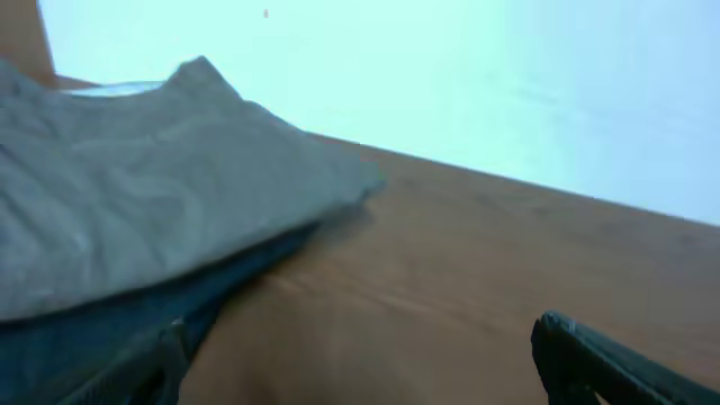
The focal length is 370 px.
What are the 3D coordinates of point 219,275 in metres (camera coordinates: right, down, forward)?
(-0.096, 0.048, 0.245)

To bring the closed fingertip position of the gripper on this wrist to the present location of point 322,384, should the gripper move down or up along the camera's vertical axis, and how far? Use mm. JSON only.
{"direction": "down", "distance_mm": 93}

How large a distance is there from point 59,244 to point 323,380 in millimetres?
180

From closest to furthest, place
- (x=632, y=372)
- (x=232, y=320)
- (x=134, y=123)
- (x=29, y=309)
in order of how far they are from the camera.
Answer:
(x=632, y=372), (x=29, y=309), (x=232, y=320), (x=134, y=123)

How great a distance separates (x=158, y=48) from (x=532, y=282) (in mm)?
630

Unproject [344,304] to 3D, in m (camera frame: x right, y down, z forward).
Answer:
(-0.015, 0.088, 0.319)

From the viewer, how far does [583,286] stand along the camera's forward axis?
0.41 m

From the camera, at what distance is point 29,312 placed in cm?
15.3

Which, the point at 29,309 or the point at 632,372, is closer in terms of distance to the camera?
the point at 632,372

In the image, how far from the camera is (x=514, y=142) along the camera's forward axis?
1.926ft

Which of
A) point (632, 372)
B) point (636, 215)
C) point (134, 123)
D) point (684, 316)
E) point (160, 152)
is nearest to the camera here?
point (632, 372)

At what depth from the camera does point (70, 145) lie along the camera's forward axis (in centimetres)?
24.9

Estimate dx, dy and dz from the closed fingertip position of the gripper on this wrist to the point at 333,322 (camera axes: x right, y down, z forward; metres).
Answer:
(-0.023, 0.064, 0.205)

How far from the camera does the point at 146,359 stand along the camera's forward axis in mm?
81

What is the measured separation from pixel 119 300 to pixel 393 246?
26.2 centimetres

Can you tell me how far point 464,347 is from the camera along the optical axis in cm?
30.7

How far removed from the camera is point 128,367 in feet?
0.25

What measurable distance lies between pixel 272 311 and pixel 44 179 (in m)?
0.18

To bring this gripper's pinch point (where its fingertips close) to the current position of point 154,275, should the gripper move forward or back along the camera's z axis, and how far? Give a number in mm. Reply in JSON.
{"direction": "forward", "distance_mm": 91}

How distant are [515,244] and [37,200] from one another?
1.477ft

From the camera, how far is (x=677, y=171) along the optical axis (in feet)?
1.92

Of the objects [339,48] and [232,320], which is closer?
[232,320]

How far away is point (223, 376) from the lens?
0.24 metres

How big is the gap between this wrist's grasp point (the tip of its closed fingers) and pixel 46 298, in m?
0.15

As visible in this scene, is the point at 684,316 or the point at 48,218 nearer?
the point at 48,218

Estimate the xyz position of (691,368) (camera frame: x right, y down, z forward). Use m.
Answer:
(0.307, 0.154, 0.339)

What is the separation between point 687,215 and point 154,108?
0.81 meters
